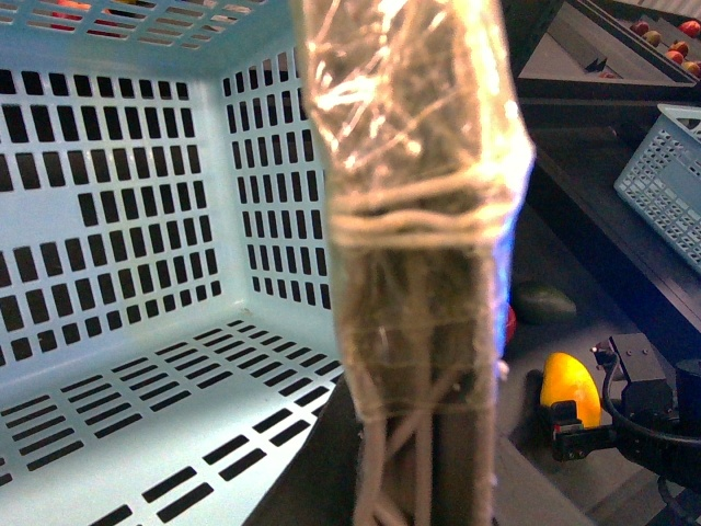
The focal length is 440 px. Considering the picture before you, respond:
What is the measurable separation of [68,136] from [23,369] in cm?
15.2

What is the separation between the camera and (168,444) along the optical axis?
0.768ft

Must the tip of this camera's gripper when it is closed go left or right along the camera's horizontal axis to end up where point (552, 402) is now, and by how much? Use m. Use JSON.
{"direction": "right", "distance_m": 0.231}

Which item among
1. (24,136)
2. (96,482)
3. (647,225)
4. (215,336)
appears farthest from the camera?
(647,225)

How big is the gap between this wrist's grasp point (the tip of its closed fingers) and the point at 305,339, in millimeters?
224

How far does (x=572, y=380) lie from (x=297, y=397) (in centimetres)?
40.8

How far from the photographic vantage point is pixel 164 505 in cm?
20.5

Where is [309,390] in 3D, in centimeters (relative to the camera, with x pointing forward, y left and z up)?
(26.9, 2.5, -7.5)

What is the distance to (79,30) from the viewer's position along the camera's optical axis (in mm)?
239

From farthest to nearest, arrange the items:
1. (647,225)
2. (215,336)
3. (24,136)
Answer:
(647,225), (215,336), (24,136)

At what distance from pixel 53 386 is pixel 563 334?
690mm

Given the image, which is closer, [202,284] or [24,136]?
[24,136]

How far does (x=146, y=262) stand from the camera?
316 millimetres

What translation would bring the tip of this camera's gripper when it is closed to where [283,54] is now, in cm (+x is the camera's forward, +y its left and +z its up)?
(16.4, 5.0, 15.3)

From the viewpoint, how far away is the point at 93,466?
0.723 ft

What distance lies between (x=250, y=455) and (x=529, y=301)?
59.2 centimetres

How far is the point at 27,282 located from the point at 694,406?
47.9cm

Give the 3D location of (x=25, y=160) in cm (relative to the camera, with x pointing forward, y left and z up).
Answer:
(26.1, 19.6, 6.5)

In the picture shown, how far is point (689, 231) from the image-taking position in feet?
2.568

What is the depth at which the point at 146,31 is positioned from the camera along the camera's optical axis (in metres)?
0.247

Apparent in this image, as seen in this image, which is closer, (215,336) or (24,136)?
(24,136)

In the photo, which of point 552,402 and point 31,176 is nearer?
point 31,176

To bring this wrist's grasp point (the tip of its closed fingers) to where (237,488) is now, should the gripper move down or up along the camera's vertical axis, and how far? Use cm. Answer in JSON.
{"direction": "down", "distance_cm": 8.3}

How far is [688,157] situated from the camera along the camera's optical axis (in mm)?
798

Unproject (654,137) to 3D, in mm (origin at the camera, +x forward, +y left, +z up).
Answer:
(840, -590, 255)

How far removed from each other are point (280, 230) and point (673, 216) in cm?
81.9

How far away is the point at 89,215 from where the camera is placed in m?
0.279
